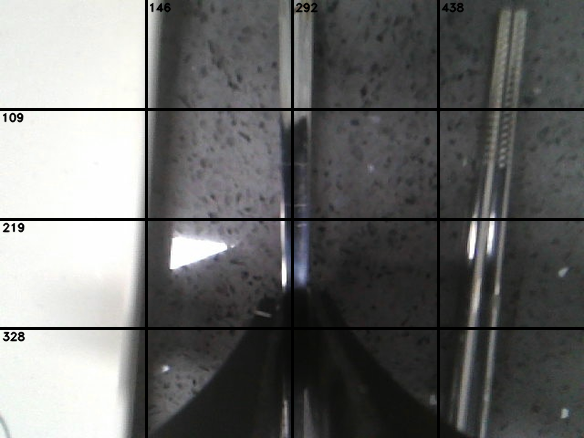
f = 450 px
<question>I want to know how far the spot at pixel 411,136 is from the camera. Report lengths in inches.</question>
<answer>4.9</answer>
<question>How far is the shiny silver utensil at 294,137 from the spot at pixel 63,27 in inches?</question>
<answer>2.6</answer>
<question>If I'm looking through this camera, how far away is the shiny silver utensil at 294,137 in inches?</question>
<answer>4.9</answer>
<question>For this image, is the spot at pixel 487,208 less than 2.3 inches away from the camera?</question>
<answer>no</answer>
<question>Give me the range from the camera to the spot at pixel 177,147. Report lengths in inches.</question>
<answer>4.9</answer>
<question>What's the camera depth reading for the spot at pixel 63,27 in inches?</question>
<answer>4.7</answer>
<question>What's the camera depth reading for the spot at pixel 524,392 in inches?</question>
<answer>5.2</answer>
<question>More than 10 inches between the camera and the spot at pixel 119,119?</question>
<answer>no</answer>
